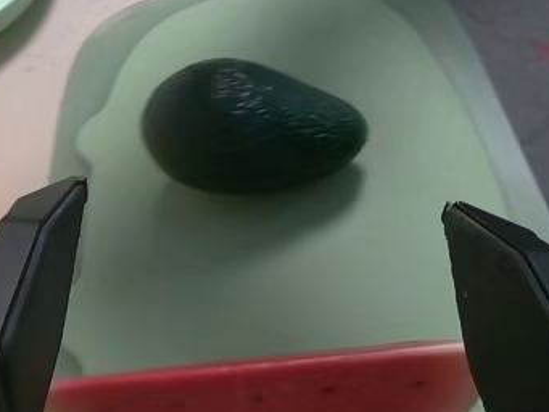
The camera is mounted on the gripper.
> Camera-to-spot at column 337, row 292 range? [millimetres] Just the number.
235
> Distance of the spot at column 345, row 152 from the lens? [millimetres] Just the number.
241
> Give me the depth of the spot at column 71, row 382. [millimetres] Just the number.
158
